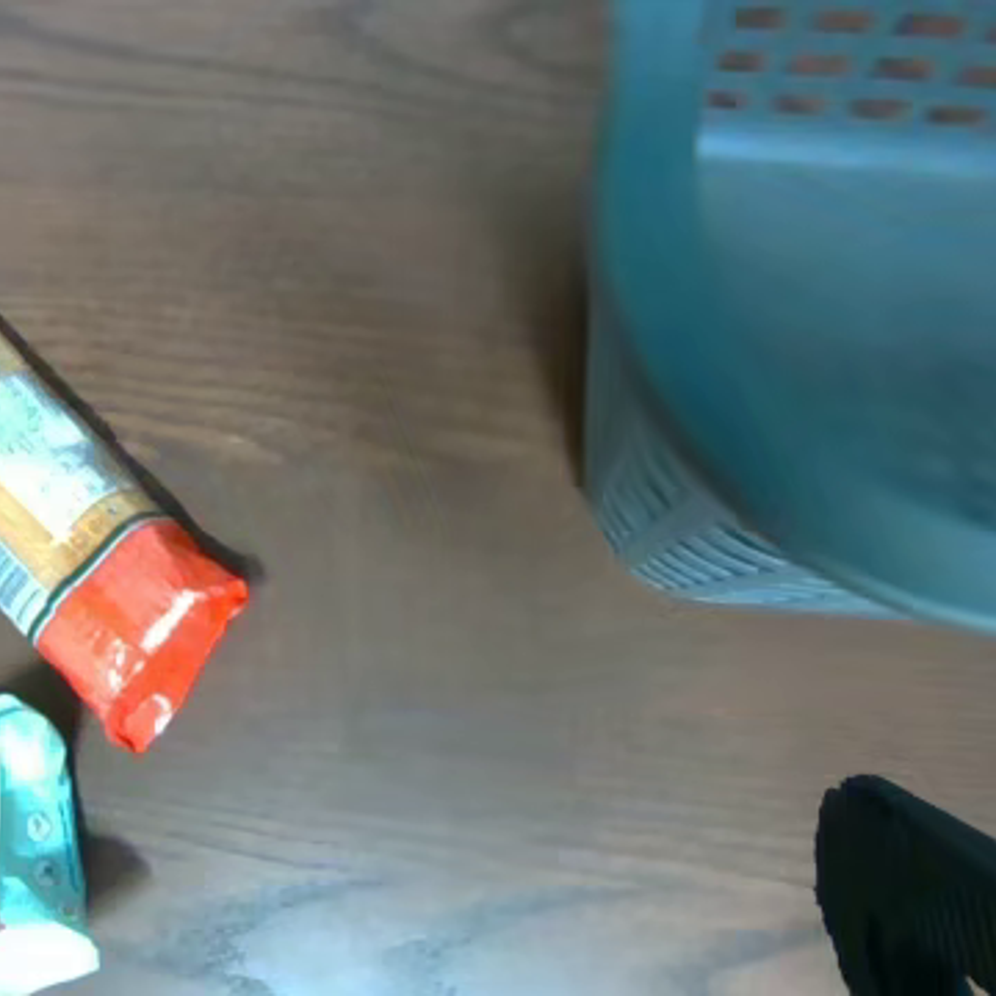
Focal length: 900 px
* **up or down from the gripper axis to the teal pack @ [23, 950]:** down
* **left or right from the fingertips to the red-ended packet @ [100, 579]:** left
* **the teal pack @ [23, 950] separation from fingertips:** 297 mm
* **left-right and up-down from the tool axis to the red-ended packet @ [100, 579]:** 119 mm left and 123 mm down
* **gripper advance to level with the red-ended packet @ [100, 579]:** 251 mm
